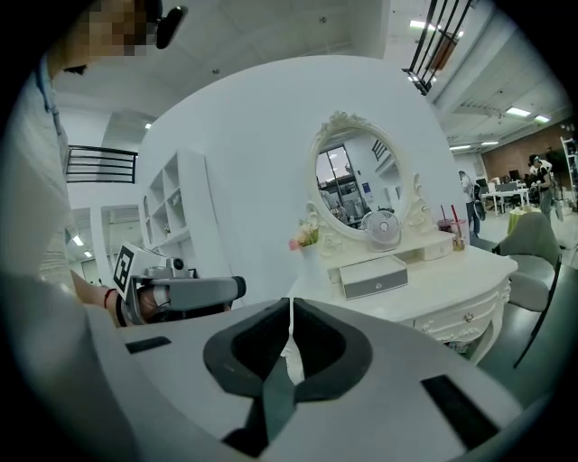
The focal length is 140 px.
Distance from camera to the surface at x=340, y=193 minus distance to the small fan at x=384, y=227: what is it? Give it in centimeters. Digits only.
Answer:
16.1
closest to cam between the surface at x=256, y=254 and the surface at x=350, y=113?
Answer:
surface at x=350, y=113
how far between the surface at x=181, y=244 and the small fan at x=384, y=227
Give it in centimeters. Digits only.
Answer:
175.7
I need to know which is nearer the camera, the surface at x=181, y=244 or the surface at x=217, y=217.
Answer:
surface at x=217, y=217
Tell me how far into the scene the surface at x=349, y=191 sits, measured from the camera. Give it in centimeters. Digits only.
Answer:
69.9
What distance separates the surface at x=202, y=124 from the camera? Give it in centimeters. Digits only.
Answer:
95.9
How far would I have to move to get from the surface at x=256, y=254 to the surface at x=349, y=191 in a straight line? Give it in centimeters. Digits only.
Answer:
71.8
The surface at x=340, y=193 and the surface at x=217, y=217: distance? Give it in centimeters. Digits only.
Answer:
91.6
